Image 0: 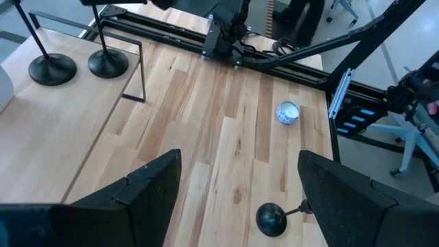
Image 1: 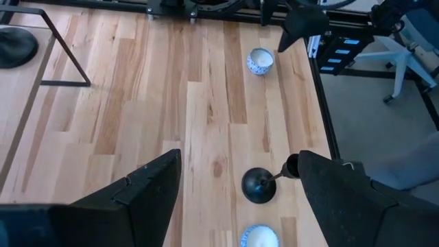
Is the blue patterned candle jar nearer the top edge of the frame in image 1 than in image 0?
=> Yes
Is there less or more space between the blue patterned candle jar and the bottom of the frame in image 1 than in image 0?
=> More
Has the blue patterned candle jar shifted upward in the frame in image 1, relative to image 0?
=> Yes
